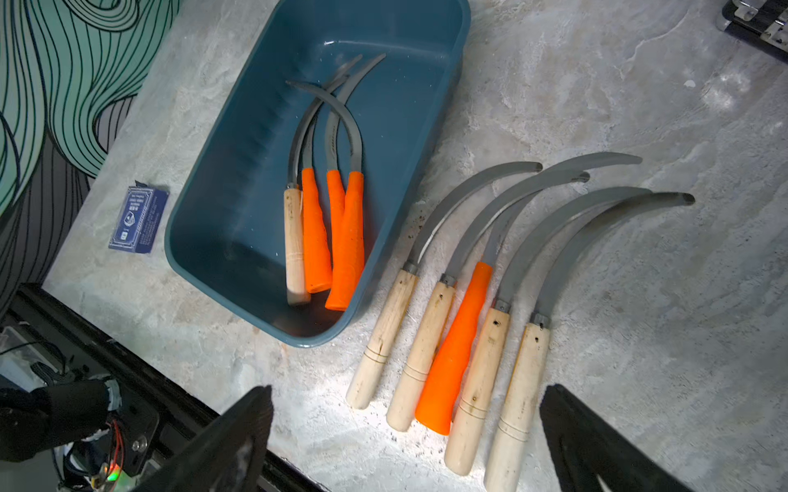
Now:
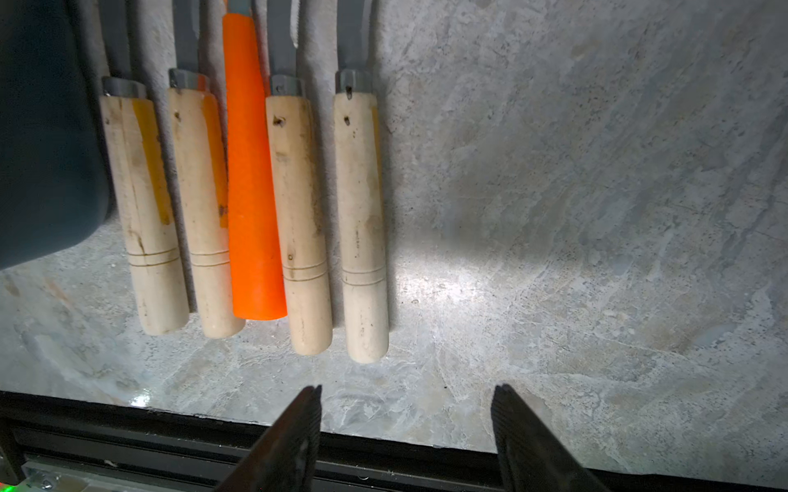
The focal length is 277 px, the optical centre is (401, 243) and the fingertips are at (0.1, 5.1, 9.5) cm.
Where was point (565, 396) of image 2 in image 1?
out of view
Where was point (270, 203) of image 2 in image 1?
[465, 360]
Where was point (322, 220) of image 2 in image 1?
[494, 382]
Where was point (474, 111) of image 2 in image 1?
[605, 360]
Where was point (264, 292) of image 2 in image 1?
[443, 412]
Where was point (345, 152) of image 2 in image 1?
[530, 354]
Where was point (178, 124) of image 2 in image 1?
[439, 299]
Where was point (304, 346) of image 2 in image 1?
[459, 465]
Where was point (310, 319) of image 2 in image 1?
[470, 446]
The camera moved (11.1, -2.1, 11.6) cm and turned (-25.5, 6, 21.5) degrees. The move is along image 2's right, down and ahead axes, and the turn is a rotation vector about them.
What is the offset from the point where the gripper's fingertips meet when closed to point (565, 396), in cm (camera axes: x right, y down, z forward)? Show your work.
Same point in image 1: out of view, so can't triangulate
Depth ≈ 16.4 cm
Right of the camera ≈ 9.7 cm
Down from the camera ≈ 8.5 cm
Offset = (right, down, depth) - fingertips = (9.7, 8.5, 16.4) - (0.1, 5.1, 9.5) = (9.6, 3.4, 6.9) cm
Would the fingertips close on that exact spot? no
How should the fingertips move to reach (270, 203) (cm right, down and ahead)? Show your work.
Same point in image 1: (465, 360)
Lens distortion: small
Corrected for the turn = (465, 360) rotated by (25.5, -6, -21.5) degrees = (445, 209)
Disparity in x = 445 - 270 = 175 px
Pixels from centre = 445 - 401 = 44 px
Depth = (focal length · move right - pixels from centre · move ahead) / disparity = (277 · 11.1 - 44 · 11.6) / 175 = (3074.7 - 510.4) / 175 = 2564.3 / 175 = 14.7 cm
Right of the camera = (x - centre x) · depth / focal length = (270 - 401) · 14.7 / 277 = -7.0 cm
Down from the camera = (y - centre y) · depth / focal length = (203 - 243) · 14.7 / 277 = -2.1 cm
Offset = (right, down, depth) - fingertips = (-7.0, -2.1, 14.7) - (0.1, 5.1, 9.5) = (-7.1, -7.2, 5.2) cm
Would the fingertips close on that exact spot? no
